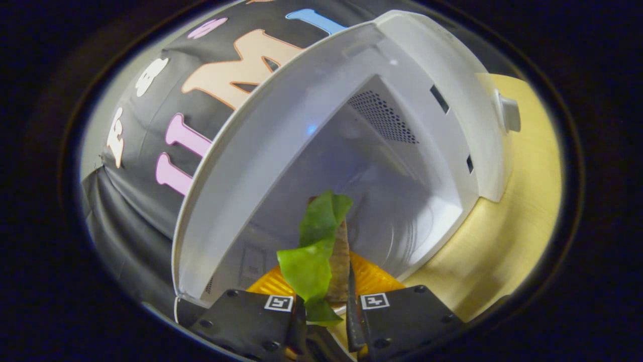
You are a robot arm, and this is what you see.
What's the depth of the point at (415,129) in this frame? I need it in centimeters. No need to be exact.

9 cm.

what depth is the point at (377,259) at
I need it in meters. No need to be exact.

0.18 m.

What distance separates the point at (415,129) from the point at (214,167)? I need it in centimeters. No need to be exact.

12 cm.

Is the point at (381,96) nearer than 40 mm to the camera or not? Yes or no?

No.

